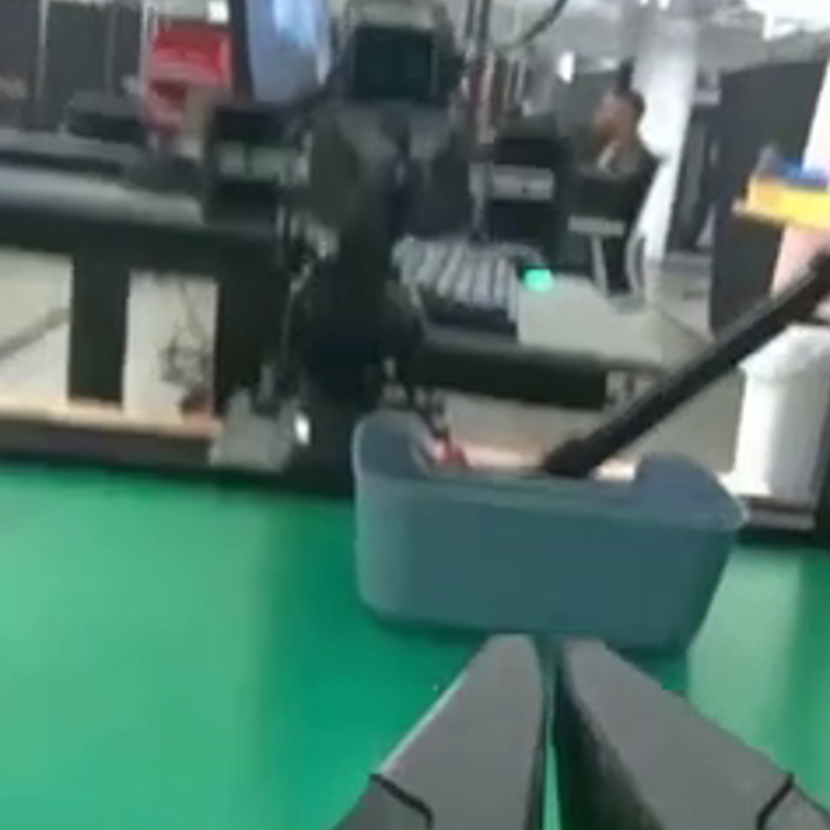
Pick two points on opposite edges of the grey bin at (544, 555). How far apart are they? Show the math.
Real size ≈ 18.8 cm
Opposite edges: (354, 512), (721, 567)
Apparent size = √((721 - 354)² + (567 - 512)²) = 371 px
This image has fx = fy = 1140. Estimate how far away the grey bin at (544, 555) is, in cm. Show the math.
Distance from the camera = focal length × real size / apparent size = 1140 × 18.8 / 371 = 57.8 cm
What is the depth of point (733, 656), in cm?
60.9
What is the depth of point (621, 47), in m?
3.528
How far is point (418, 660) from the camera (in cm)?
54.5
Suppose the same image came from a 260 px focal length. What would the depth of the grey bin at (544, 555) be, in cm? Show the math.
Distance from the camera = focal length × real size / apparent size = 260 × 18.8 / 371 = 13.2 cm
